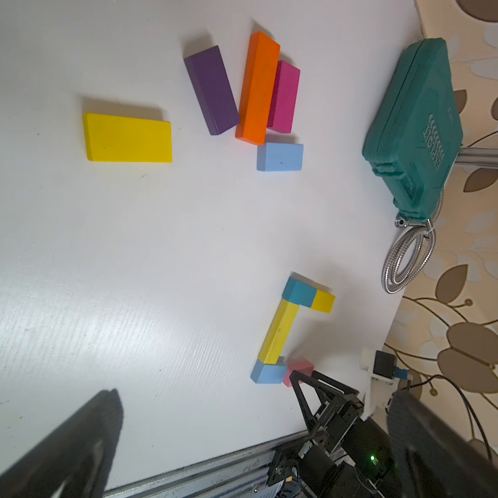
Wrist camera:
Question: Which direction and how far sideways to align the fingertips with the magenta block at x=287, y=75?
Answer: 1.3 in to the right

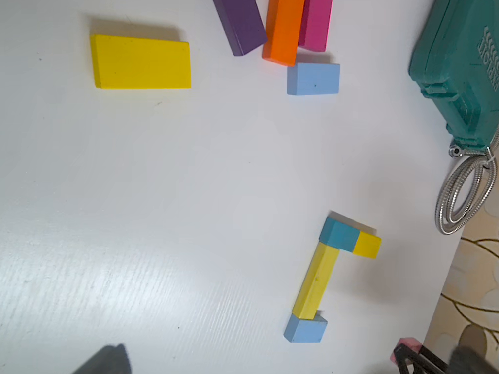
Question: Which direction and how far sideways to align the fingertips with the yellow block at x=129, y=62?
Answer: 4.0 in to the left

